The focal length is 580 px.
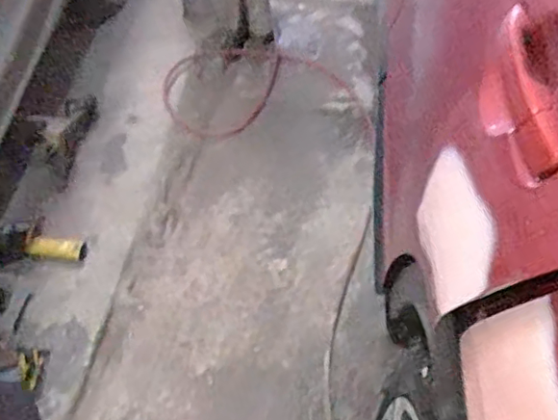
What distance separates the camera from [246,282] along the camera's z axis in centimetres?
170.6

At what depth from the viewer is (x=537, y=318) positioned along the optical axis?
0.510 meters

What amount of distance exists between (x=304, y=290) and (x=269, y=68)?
1114 millimetres

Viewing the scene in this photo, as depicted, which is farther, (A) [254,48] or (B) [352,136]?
(A) [254,48]

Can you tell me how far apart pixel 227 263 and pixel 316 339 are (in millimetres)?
362

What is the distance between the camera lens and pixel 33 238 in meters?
1.667

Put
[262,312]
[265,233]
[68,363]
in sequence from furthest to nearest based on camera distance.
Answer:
[265,233] > [262,312] > [68,363]

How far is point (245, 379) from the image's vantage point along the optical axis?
1552 mm

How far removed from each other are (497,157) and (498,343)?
7.40 inches

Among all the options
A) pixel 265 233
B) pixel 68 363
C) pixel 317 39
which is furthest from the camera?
pixel 317 39

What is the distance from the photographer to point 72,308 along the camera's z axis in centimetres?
158.5

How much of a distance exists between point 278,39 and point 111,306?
1.401m

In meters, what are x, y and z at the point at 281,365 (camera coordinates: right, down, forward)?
(0.007, 0.421, 1.568)

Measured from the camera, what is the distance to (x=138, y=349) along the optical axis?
1.576 metres

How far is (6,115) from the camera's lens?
1.803 meters

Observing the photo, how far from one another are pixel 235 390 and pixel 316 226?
57.7 cm

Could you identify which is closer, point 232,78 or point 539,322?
point 539,322

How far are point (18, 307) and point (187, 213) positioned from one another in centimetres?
56.9

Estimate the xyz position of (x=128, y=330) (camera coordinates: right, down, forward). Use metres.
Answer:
(-0.416, 0.333, 1.599)

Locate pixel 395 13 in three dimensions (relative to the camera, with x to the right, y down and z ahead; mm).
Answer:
(305, -513, 1511)

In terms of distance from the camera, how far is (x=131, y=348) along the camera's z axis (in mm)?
1577

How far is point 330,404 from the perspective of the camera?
1492 millimetres
